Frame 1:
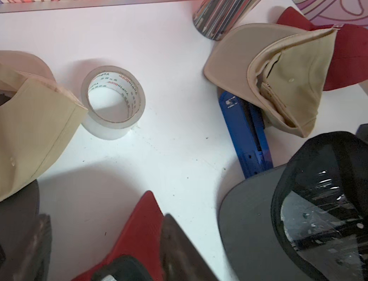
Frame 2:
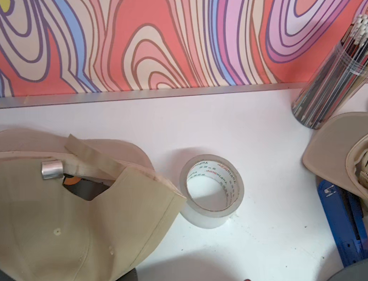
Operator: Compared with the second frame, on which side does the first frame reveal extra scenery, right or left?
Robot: Right.
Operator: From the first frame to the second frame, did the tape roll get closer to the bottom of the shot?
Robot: Yes.
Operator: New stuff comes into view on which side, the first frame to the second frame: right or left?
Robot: Left.
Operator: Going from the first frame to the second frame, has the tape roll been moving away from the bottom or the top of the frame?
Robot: The top.
